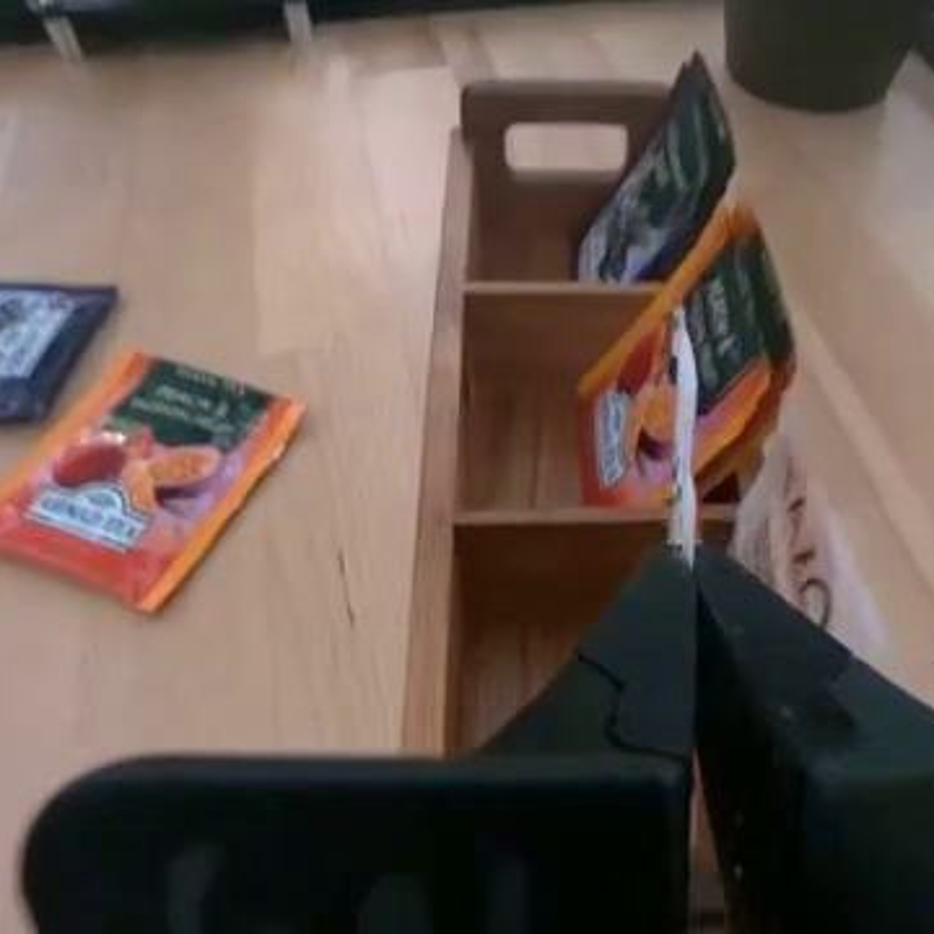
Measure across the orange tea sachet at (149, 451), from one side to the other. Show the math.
Actual size ≈ 7.3 cm
Edge pixels: (59, 571), (208, 375)
Size in the image = √((208 − 59)² + (571 − 375)²) = 246 px
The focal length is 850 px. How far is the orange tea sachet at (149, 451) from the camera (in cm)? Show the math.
Distance = focal length × actual size / size in the image = 850 × 7.3 / 246 = 25.2 cm
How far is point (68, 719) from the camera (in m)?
0.198
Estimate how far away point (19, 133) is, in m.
0.357
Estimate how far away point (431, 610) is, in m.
0.166
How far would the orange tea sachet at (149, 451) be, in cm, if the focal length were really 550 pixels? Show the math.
Distance = focal length × actual size / size in the image = 550 × 7.3 / 246 = 16.3 cm
